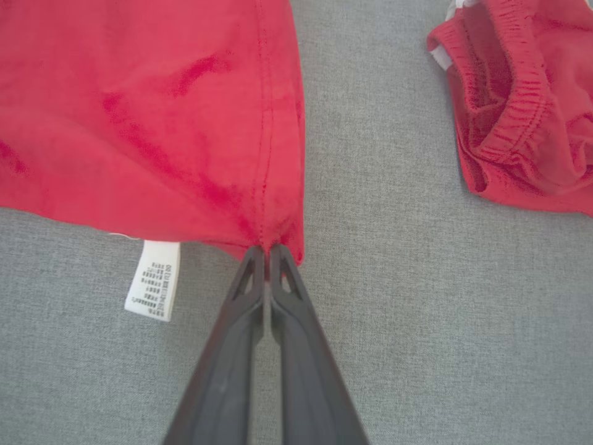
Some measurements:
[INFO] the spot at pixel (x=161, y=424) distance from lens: 14.0cm
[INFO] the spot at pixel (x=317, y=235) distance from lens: 17.8cm
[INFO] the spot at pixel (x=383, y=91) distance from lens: 21.3cm
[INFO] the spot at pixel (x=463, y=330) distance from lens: 18.0cm
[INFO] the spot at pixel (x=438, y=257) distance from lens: 18.7cm
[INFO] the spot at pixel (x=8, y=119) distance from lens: 15.3cm
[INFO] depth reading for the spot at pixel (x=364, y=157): 19.6cm
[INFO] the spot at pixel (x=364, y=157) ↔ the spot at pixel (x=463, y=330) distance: 12.1cm
